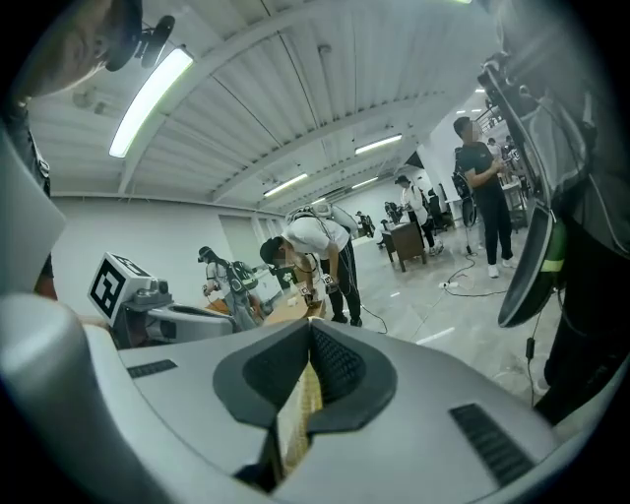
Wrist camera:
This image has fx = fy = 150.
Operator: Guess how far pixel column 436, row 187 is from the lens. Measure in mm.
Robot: Estimated at 3418 mm.
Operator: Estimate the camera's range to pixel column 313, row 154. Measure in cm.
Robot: Roughly 309 cm from the viewpoint.
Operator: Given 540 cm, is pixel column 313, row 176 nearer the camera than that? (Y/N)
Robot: Y
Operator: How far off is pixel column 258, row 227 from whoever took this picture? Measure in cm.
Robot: 460 cm, roughly.
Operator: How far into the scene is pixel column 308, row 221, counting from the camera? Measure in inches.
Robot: Around 50 in.
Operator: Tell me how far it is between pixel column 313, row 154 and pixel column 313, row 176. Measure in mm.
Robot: My estimate is 1056 mm.
